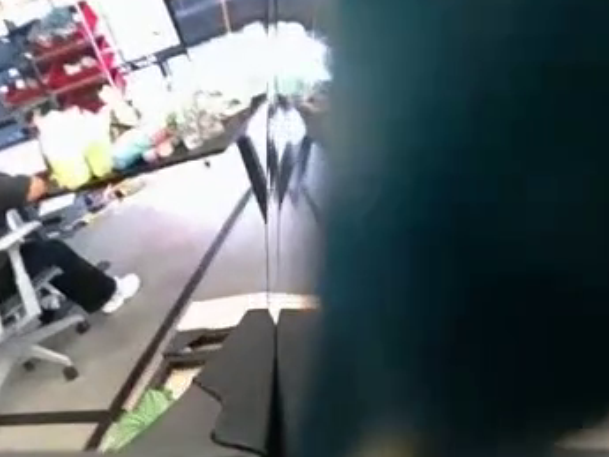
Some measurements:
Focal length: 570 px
What distance separates point 82,175 from the camera in m? A rough figure will do. Answer: 2.3 metres.
distance camera point 87,157
Report lengths in m. A rough figure will do. Answer: The depth is 2.2 metres.
how far away is point 110,329 from the camera in this shot
Report lengths in m. A rough figure will do. Answer: 2.7 metres, roughly.
How far apart, point to point, are point 37,322 and point 110,120 in m? A rough figure will do. Answer: Somewhere around 1.1 metres.
